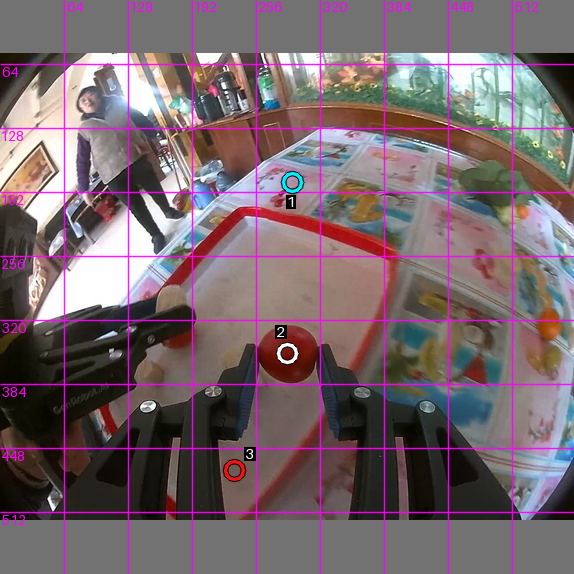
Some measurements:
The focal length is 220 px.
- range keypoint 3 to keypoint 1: 374 millimetres
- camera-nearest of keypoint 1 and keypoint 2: keypoint 2
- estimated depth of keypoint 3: 127 millimetres
